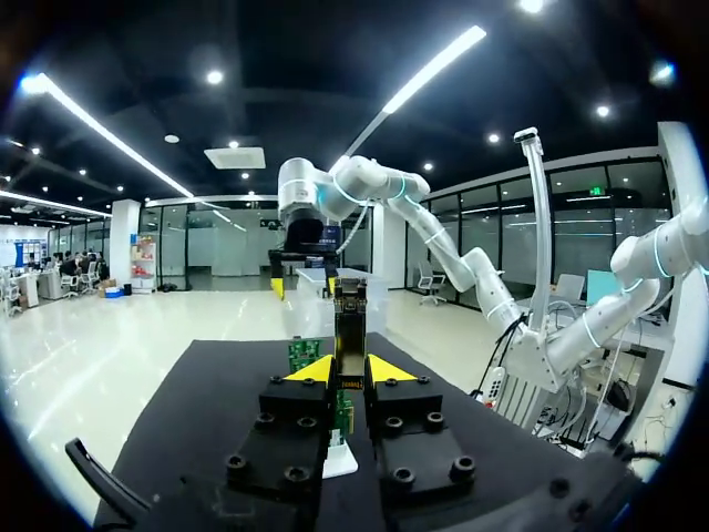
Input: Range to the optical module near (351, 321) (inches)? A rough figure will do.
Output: 4 in.
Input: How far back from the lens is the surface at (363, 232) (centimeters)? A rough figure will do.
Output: 591 cm.
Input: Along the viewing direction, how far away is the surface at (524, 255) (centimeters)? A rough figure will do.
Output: 328 cm.
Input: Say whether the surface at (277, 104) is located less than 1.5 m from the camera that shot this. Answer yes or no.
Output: No.
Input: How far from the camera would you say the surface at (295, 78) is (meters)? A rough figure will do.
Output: 1.65 m.
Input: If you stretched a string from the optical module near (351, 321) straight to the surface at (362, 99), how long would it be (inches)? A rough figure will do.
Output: 108 in.
